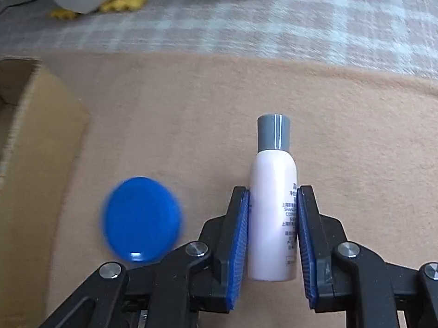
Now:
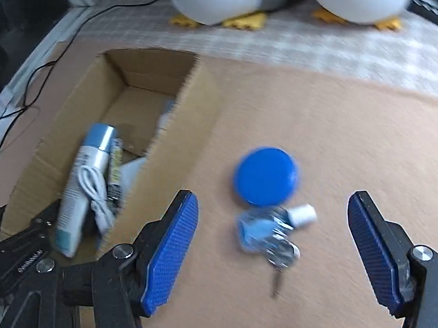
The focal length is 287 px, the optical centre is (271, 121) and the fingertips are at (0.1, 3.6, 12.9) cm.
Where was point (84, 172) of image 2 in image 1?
out of view
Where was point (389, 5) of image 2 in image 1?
out of view
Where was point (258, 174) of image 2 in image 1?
[129, 218]
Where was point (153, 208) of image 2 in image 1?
[20, 271]
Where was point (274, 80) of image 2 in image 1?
[149, 75]
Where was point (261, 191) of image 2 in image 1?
[135, 242]
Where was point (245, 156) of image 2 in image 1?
[113, 192]
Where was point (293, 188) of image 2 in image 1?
[176, 232]
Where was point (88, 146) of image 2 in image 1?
out of view
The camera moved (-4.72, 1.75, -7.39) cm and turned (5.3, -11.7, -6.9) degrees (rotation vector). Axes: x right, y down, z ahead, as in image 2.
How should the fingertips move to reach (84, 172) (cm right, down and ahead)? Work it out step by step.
Match in image 1: out of view, so can't triangulate
Depth ≈ 22.1 cm
Right of the camera ≈ -17.3 cm
Down from the camera ≈ 4.7 cm
Offset = (right, down, depth) - fingertips = (-17.3, 4.7, 22.1) - (0.1, 3.6, 12.9) = (-17.4, 1.1, 9.2) cm
Is that point where the fingertips would close? no
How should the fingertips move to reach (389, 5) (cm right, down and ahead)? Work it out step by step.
Match in image 1: out of view, so can't triangulate
Depth ≈ 26.8 cm
Right of the camera ≈ 12.4 cm
Down from the camera ≈ -12.3 cm
Offset = (right, down, depth) - fingertips = (12.4, -12.3, 26.8) - (0.1, 3.6, 12.9) = (12.3, -15.9, 13.9) cm
Is that point where the fingertips would close? no
